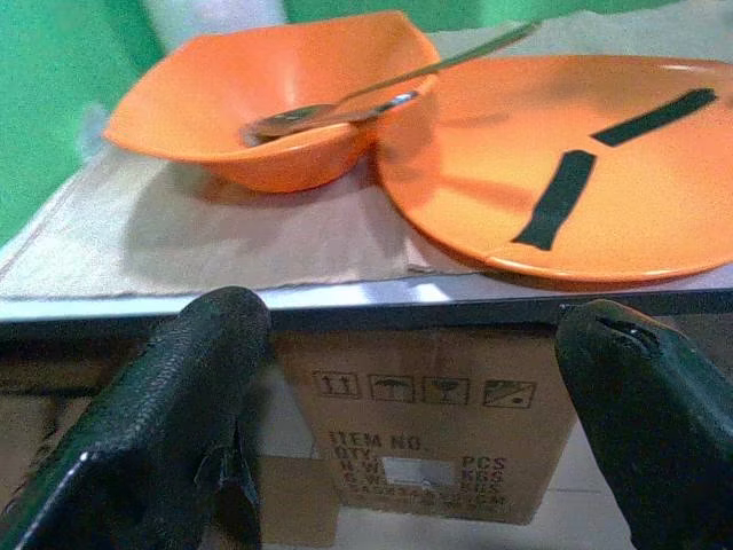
| pixel (506, 425) range from camera | 53.6 cm |
| pixel (576, 227) depth | 22.4 cm |
| the squarish orange bowl near (276, 103) distance from pixel (205, 323) | 28.7 cm |
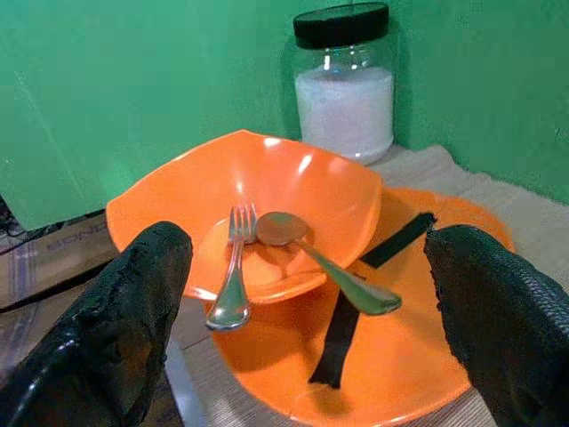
| pixel (132, 98) range from camera | 39.6 cm |
| the black strip near (340, 342) depth | 22.7 cm |
| the black strip near (340, 342) distance from the fork near (233, 284) | 8.0 cm |
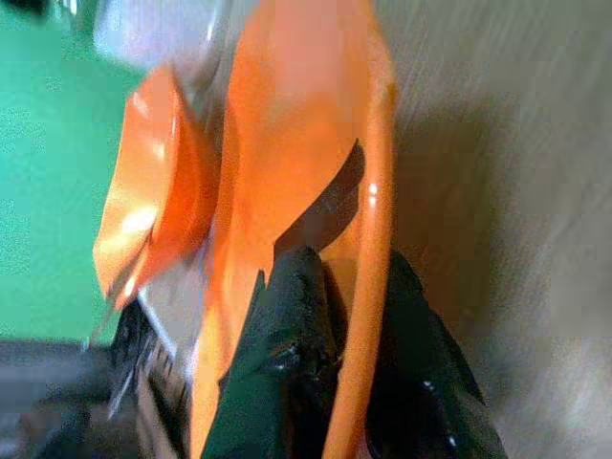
| pixel (210, 31) range from camera | 32.8 cm |
| pixel (68, 216) depth | 43.9 cm |
| pixel (128, 60) distance from pixel (165, 235) | 18.1 cm |
